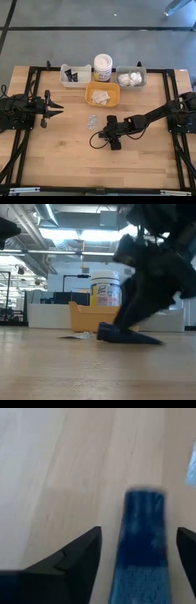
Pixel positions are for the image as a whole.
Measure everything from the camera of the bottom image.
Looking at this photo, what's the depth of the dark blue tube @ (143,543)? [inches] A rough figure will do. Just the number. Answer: 4
